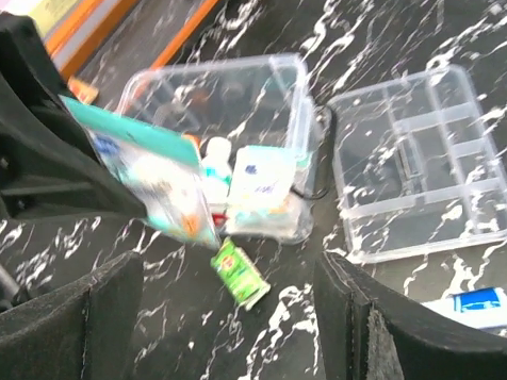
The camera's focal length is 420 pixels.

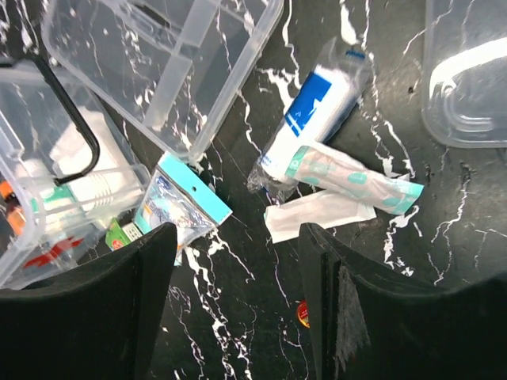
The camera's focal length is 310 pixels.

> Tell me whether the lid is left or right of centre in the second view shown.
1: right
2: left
1: right
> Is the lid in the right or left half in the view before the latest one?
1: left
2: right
2: right
